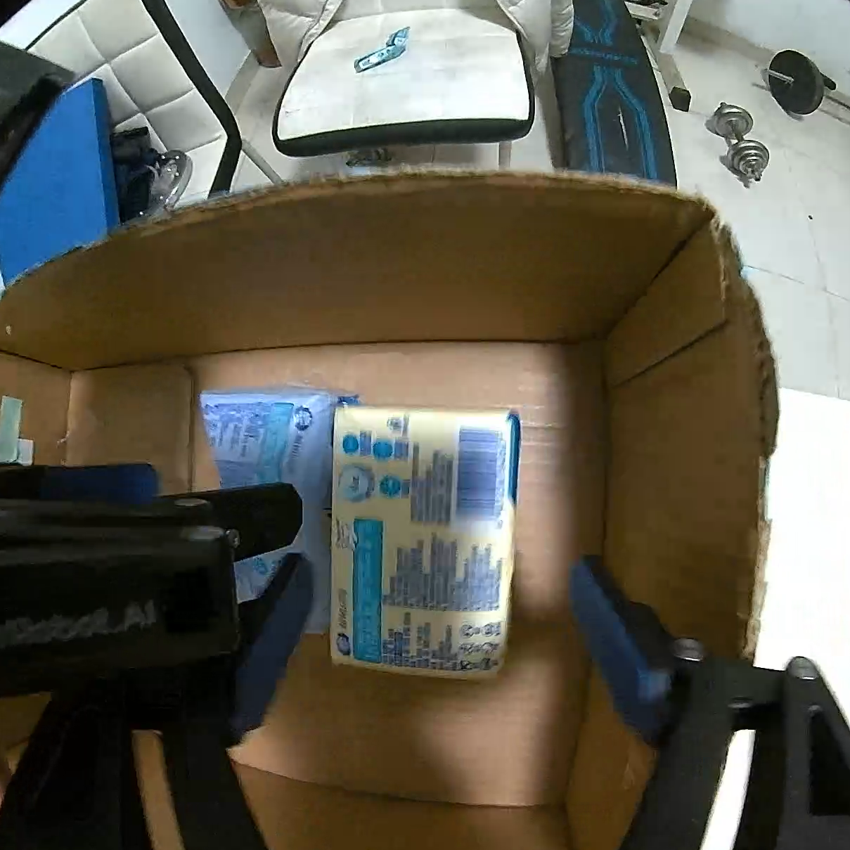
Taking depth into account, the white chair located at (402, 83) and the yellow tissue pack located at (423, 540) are 755 mm apart.
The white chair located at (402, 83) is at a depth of 540 mm.
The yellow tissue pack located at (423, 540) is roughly 63 mm across.
